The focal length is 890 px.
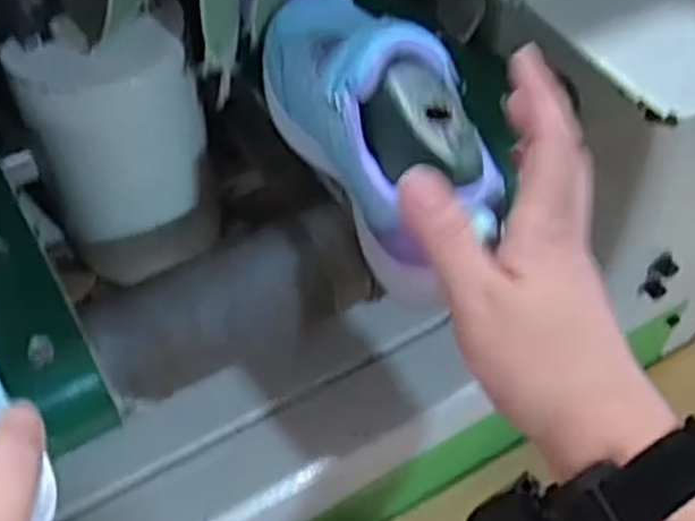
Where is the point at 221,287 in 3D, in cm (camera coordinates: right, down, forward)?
(-6.0, 1.3, 42.6)

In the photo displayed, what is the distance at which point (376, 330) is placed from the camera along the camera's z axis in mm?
541

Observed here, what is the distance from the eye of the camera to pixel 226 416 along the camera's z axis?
0.514m

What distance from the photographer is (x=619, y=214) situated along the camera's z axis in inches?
18.92

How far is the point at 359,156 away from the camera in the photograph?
15.77 inches

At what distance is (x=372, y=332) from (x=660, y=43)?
9.09 inches

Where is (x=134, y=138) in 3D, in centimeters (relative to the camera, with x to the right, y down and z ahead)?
(-10.9, -6.3, 45.7)

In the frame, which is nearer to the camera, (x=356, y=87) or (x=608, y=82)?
(x=356, y=87)

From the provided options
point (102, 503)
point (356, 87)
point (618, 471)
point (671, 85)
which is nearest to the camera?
point (618, 471)

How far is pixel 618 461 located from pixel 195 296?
0.208m

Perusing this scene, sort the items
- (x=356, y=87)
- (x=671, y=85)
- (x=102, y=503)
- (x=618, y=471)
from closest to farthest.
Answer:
1. (x=618, y=471)
2. (x=356, y=87)
3. (x=671, y=85)
4. (x=102, y=503)

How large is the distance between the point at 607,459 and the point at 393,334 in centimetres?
23.9

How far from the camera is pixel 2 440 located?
1.001 feet

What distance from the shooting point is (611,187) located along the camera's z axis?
1.555 ft

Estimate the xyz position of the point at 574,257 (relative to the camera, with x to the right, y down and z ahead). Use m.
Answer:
(0.090, -0.001, 0.353)

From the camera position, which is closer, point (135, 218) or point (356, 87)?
point (356, 87)

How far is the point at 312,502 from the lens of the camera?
20.09 inches

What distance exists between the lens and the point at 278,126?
47.3 cm

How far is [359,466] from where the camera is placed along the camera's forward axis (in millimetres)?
514

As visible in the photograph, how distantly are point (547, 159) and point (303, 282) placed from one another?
0.143m

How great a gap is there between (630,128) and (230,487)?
0.939 ft

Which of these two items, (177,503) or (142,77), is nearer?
(142,77)

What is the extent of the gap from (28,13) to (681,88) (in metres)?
0.338
